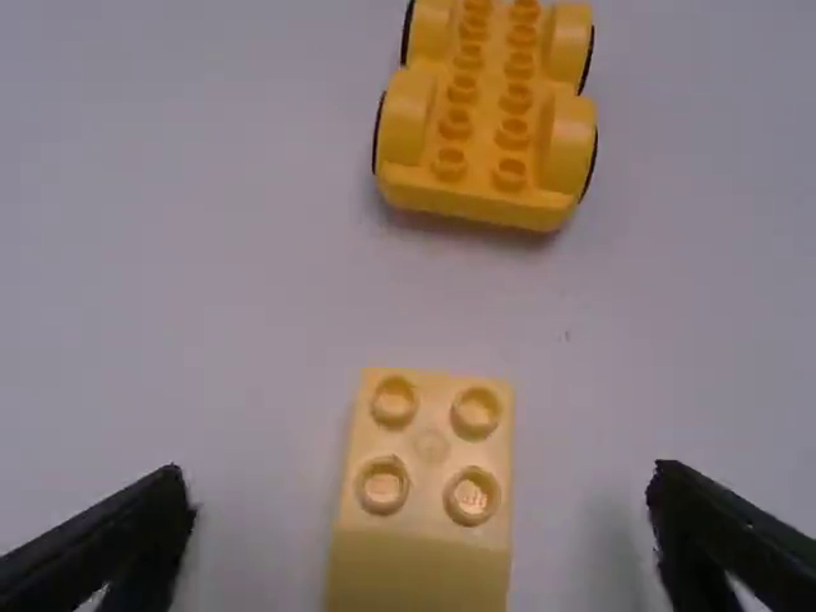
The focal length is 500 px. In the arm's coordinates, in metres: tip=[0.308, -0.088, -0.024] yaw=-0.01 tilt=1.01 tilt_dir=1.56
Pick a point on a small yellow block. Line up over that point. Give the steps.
Small yellow block: pixel (427, 505)
Spot straight below the gripper: (421, 491)
Error right in the picture ~ 0.001 m
Error up in the picture ~ -0.004 m
Picture right, in the arm's axes = (cos(yaw), sin(yaw)) = (cos(-0.01), sin(-0.01)) = (1.000, -0.010)
Picture up, in the arm's axes = (-sin(yaw), cos(yaw)) = (0.010, 1.000)
Move = error right * picture right + error up * picture up = 0.001 * (1.000, -0.010) + (-0.004) * (0.010, 1.000) = (0.001, -0.004) m
Target = tip + move = (0.308, -0.088) + (0.001, -0.004) = (0.309, -0.092) m
Distance to move = sqrt(0.001**2 + (-0.004)**2) = 0.004 m
Lined up before moving (within 0.02 m)? 0.004 < 0.02, so yes
